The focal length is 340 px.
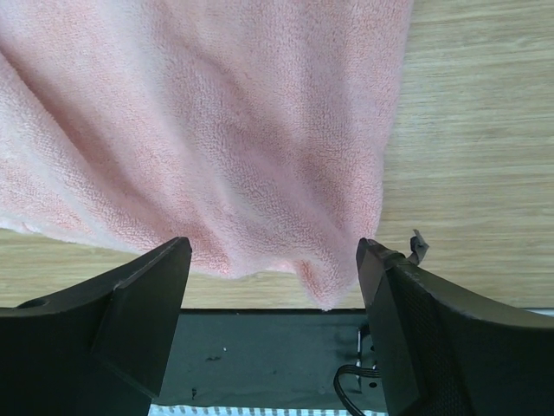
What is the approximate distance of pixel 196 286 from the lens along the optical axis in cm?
25.7

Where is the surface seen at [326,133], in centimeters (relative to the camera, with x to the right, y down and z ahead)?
(2.5, -3.9, 17.8)

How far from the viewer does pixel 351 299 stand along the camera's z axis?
0.248 meters

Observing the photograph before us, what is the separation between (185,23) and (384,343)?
161 millimetres

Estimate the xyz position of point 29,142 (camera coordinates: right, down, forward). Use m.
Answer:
(-0.122, -0.032, 0.165)

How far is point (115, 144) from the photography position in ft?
0.626

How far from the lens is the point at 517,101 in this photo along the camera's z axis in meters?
0.183

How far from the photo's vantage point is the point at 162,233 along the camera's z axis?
7.69 inches

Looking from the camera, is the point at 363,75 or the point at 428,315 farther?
the point at 363,75

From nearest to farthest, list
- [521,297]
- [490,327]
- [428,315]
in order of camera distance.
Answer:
[490,327] → [428,315] → [521,297]

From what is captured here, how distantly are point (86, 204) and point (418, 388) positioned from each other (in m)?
0.173

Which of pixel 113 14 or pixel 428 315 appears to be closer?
pixel 428 315

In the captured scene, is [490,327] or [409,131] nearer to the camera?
[490,327]

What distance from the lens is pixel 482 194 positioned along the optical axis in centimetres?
20.6

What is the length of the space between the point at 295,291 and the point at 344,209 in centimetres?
8.8

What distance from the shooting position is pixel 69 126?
18.5 cm

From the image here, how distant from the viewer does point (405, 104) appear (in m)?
0.189

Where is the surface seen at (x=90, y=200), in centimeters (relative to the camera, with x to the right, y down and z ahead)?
(-9.9, -0.4, 17.8)

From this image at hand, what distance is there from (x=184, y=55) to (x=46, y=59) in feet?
0.261

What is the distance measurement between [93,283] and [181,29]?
124mm

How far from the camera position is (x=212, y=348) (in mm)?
279

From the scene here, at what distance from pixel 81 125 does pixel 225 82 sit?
8.7 centimetres

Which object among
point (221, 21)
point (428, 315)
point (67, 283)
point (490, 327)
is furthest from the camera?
point (67, 283)
